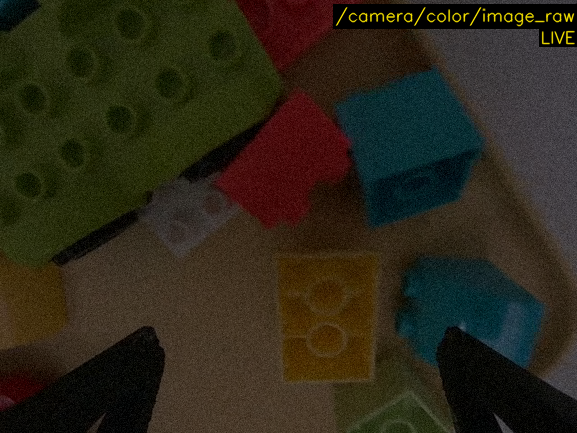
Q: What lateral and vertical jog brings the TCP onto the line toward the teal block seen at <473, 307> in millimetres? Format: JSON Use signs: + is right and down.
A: {"right_mm": 55, "down_mm": 0}
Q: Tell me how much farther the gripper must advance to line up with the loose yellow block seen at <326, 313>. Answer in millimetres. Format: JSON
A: {"answer_mm": 19}
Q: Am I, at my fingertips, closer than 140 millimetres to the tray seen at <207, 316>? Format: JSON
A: {"answer": true}
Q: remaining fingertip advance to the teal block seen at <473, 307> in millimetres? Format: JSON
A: {"answer_mm": 16}
